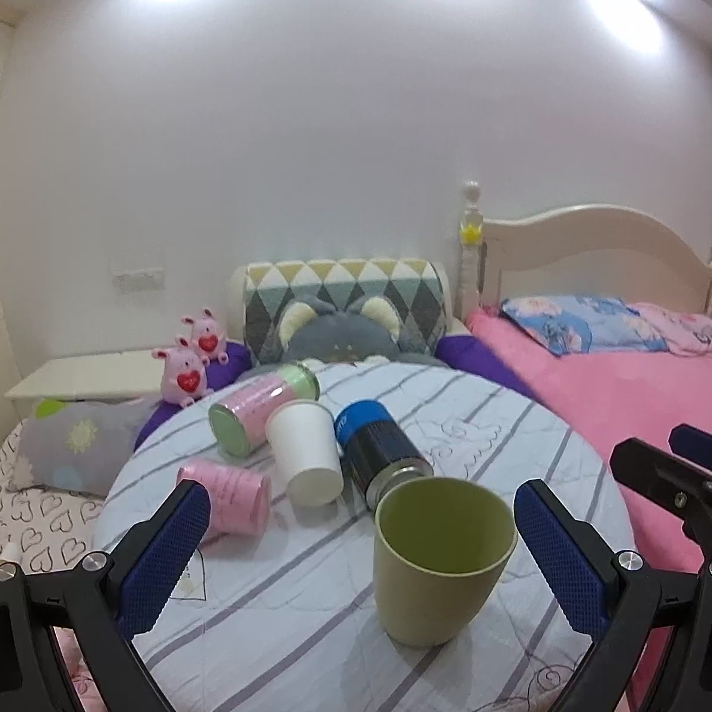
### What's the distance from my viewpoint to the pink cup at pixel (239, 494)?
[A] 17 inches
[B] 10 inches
B

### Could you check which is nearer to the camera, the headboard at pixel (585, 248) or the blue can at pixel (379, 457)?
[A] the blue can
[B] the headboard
A

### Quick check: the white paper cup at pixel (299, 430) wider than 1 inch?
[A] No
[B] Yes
B

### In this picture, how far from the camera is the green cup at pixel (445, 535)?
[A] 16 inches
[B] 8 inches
B

